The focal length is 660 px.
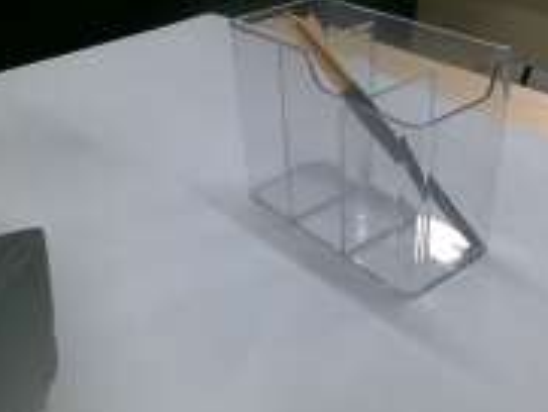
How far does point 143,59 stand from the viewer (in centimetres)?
58.7

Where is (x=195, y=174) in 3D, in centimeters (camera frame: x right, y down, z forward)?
(-4.8, -1.9, 40.4)

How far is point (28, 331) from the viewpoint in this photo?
0.076 m

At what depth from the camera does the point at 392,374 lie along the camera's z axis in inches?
10.05

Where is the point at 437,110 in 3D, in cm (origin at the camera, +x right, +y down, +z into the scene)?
(7.6, -4.4, 30.5)

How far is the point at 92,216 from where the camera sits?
0.369 metres

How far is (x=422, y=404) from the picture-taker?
0.241 metres

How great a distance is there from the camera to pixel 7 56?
1.002 m

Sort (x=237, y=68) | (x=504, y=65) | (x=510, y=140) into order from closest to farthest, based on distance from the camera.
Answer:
(x=504, y=65) → (x=237, y=68) → (x=510, y=140)

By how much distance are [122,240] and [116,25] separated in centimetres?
82.5

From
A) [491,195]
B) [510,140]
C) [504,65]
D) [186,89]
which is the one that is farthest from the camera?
[186,89]

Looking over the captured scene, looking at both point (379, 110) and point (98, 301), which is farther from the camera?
point (98, 301)

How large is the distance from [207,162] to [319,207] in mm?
118

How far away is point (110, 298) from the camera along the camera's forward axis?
308 mm

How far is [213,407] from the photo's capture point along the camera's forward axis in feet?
0.812

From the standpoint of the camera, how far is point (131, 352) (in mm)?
276

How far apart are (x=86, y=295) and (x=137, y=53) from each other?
342mm

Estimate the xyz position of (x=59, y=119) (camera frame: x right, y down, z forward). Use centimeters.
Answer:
(-15.7, -6.3, 48.5)

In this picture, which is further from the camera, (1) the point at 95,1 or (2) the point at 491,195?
(1) the point at 95,1

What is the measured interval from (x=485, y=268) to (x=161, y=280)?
0.503 feet

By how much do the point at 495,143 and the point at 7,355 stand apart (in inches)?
9.68

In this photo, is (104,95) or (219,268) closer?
(219,268)

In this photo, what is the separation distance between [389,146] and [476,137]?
0.128ft
